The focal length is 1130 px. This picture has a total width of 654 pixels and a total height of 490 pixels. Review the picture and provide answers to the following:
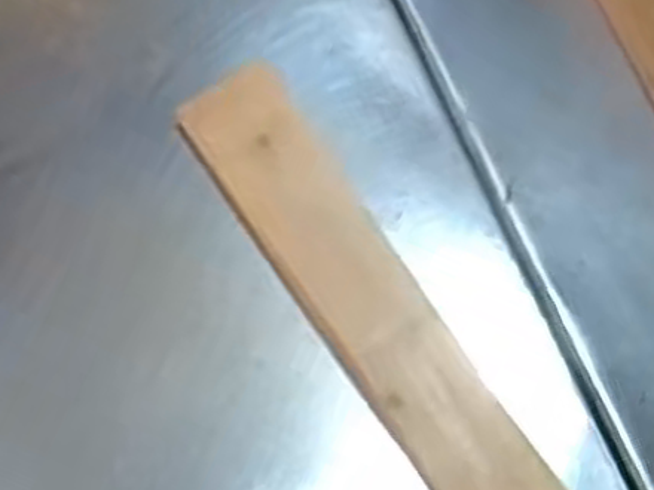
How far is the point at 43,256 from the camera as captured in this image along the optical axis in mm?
670

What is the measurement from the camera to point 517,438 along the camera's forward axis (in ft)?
1.95

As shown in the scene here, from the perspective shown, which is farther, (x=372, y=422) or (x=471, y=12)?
(x=471, y=12)

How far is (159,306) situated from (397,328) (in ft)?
0.46

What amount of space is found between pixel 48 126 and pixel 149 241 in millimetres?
98

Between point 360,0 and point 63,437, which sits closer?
point 63,437

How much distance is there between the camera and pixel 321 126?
0.69 m

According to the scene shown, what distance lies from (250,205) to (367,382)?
12.8 centimetres

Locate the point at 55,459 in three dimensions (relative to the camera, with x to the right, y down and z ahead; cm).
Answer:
(-15.3, 12.1, 63.5)

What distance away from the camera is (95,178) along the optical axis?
684 mm

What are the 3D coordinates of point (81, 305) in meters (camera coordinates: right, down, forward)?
(-0.142, 0.035, 0.659)

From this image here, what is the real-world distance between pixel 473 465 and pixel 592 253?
15.2 centimetres

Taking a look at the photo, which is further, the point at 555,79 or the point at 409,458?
the point at 555,79

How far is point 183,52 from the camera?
708 millimetres

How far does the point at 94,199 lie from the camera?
0.68 metres

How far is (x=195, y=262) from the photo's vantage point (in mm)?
659

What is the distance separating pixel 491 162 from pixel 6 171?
288 mm

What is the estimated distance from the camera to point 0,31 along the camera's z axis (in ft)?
2.36

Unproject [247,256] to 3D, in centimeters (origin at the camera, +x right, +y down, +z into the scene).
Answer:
(-4.6, 0.7, 65.7)

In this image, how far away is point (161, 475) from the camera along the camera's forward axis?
24.68 inches

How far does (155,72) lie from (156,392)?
198 millimetres
